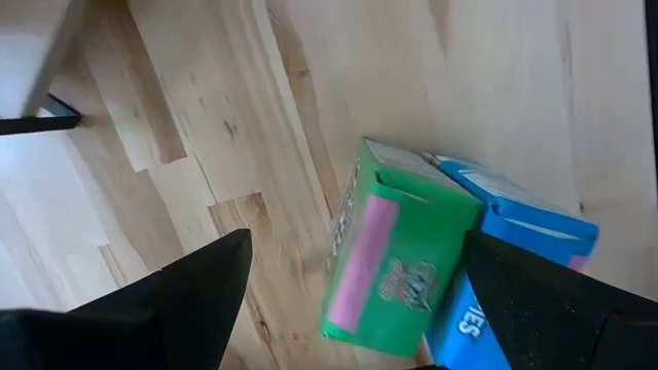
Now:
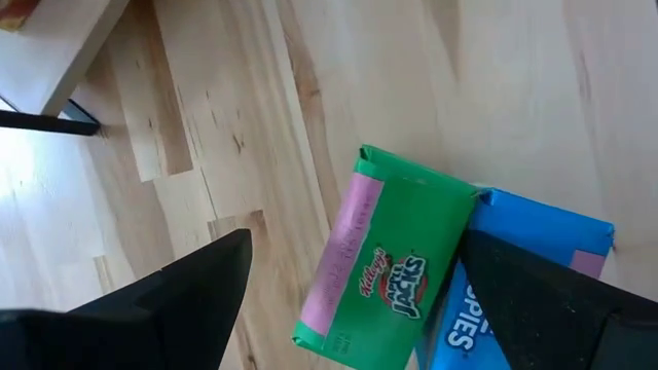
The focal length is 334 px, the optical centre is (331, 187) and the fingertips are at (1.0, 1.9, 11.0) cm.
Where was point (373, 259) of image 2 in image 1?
[392, 269]
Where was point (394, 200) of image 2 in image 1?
[409, 220]
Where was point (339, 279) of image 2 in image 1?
[362, 286]
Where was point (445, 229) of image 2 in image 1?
[453, 239]
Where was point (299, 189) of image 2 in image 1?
[295, 171]
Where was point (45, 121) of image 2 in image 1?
[26, 123]
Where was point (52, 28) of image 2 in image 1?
[18, 22]
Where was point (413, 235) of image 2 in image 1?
[425, 247]
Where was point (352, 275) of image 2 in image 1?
[373, 284]
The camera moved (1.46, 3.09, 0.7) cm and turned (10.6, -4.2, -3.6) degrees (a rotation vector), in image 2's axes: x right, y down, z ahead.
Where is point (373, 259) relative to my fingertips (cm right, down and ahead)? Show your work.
In image 1: (392, 269)
Lens distortion: small
Without the rotation = (392, 269) rotated by (-10.6, 4.2, 3.6) degrees = (415, 345)
Parallax in y = 345 - 259 = 86 px
Pixels from centre = 345 - 187 = 158 px
Depth = (focal length × move down - pixels from centre × move ahead) / parallax = (334 × 3.09 - 158 × 0.7) / 86 = (1032.06 - 110.6) / 86 = 921.46 / 86 = 10.7 cm
Right of the camera = (x - centre x) × depth / focal length = (373 - 331) × 10.7 / 334 = 1.3 cm
Down from the camera = (y - centre y) × depth / focal length = (259 - 187) × 10.7 / 334 = 2.3 cm
Offset = (right, down, depth) - fingertips = (1.3, 2.3, 10.7) - (1.0, 1.9, 11.0) = (0.3, 0.4, -0.3) cm
Between the fingers? yes
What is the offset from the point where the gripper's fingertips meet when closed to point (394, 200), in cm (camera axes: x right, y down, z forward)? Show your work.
In image 1: (409, 220)
Lens distortion: small
Without the rotation = (409, 220) rotated by (-10.6, 4.2, 3.6) degrees = (435, 292)
Parallax in y = 292 - 200 = 92 px
Pixels from centre = 292 - 187 = 105 px
Depth = (focal length × move down - pixels from centre × move ahead) / parallax = (334 × 3.09 - 105 × 0.7) / 92 = (1032.06 - 73.5) / 92 = 958.56 / 92 = 10.4 cm
Right of the camera = (x - centre x) × depth / focal length = (394 - 331) × 10.4 / 334 = 2.0 cm
Down from the camera = (y - centre y) × depth / focal length = (200 - 187) × 10.4 / 334 = 0.4 cm
Offset = (right, down, depth) - fingertips = (2.0, 0.4, 10.4) - (1.0, 1.9, 11.0) = (1.0, -1.5, -0.6) cm
Between the fingers? maybe
